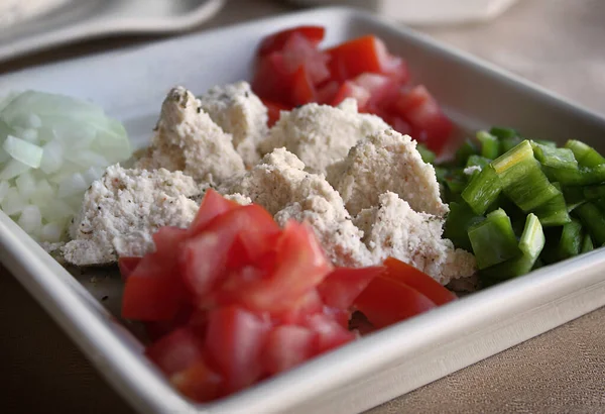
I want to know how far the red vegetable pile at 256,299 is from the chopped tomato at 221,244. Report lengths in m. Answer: 0.020 m
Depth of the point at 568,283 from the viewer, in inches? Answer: 13.7 in
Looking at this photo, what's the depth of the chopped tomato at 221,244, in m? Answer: 0.316 m
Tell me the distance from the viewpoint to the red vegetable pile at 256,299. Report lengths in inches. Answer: 12.0 in
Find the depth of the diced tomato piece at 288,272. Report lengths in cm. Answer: 30.9 cm
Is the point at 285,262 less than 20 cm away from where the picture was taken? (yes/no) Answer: no
